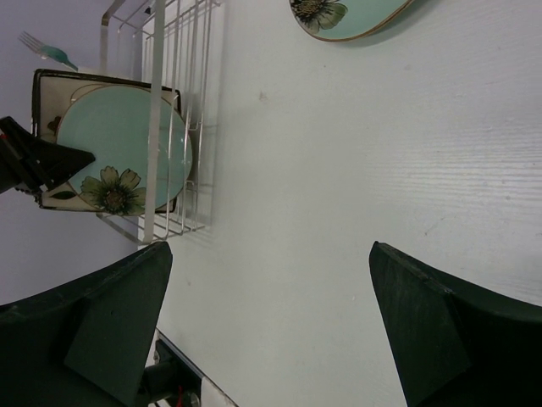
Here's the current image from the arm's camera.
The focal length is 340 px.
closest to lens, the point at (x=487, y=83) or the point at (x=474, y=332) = the point at (x=474, y=332)
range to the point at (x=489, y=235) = 23.4 centimeters
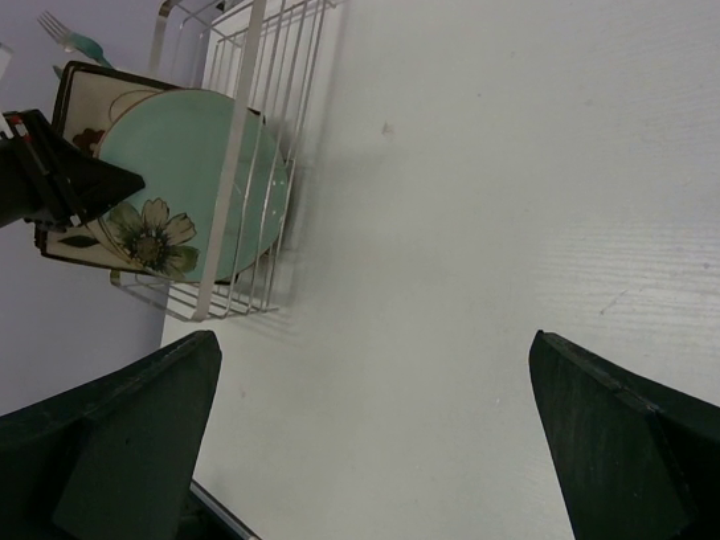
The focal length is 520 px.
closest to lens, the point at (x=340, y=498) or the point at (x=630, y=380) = the point at (x=630, y=380)
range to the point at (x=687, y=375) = 27.8 centimeters
